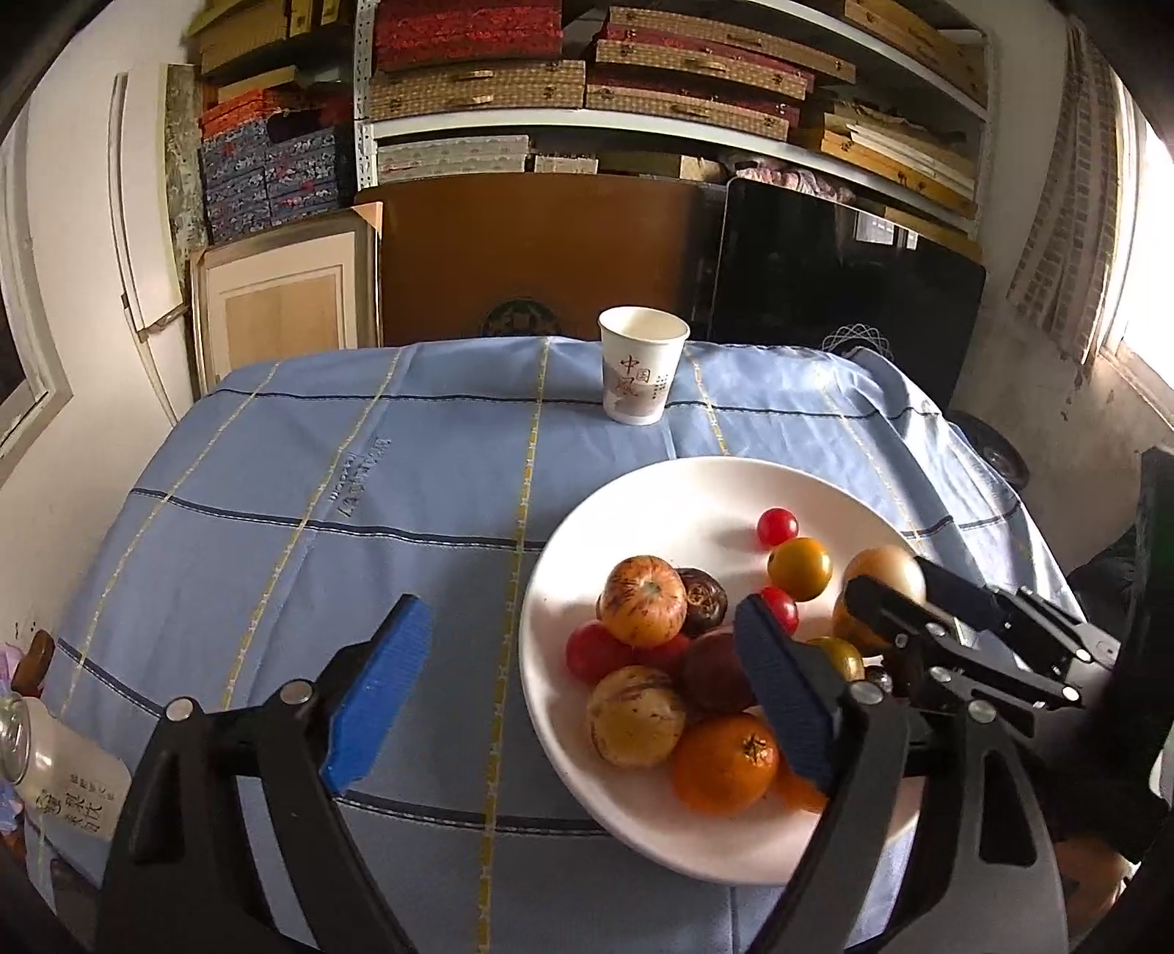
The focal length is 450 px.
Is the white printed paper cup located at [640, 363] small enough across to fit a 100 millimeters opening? yes
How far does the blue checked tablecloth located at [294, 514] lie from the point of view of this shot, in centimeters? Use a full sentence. In camera coordinates, the blue checked tablecloth located at [294, 514] has a depth of 28.2 centimeters.
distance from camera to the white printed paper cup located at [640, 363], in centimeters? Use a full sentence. The z-distance from the camera to the white printed paper cup located at [640, 363] is 34.0 centimeters.
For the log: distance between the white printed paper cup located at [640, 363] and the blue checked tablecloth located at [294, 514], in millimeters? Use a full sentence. The actual distance between the white printed paper cup located at [640, 363] and the blue checked tablecloth located at [294, 514] is close to 286 millimeters.
